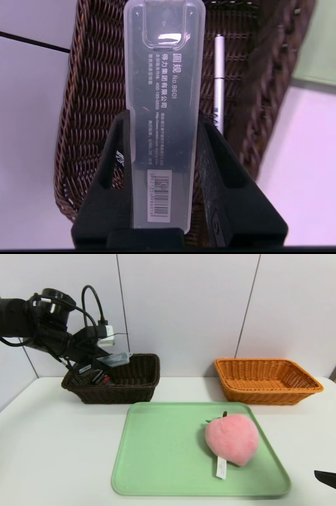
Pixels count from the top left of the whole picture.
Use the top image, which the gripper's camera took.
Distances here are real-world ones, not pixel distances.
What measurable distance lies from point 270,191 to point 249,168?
109mm

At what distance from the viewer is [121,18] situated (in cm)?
25.8

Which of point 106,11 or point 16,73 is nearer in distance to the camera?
point 16,73

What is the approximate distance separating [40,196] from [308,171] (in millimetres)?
292

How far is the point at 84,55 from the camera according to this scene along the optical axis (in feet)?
0.76

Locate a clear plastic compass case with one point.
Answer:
(164, 104)

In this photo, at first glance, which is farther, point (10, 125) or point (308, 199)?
point (308, 199)

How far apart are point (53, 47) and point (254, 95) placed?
189mm

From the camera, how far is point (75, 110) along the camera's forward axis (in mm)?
243

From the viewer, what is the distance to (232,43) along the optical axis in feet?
0.82

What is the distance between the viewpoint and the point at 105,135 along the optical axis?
0.29 m

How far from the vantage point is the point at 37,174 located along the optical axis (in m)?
0.24

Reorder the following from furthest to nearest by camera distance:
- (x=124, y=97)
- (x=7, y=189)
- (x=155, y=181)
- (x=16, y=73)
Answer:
(x=124, y=97), (x=7, y=189), (x=16, y=73), (x=155, y=181)

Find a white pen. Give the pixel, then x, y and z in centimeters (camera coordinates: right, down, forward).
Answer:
[219,70], at (5.5, -6.1, 25.2)

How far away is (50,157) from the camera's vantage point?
0.25m

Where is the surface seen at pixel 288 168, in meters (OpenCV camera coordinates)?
(0.121, 0.043, 0.238)

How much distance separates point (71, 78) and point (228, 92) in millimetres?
171

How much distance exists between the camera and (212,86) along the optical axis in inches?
10.34

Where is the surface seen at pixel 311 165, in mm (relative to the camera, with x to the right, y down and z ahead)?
(137, 38, 229)
